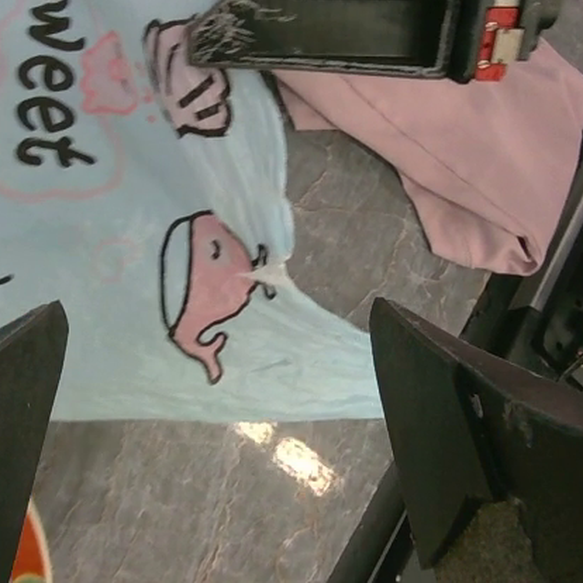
hmm, the pink cloth at pixel <469, 147>... left of my hand or right?
a. right
b. left
a
Does the TCP fall short of the pink cloth at pixel <469, 147> after 0.1 m along its heading?
a. Yes
b. No
a
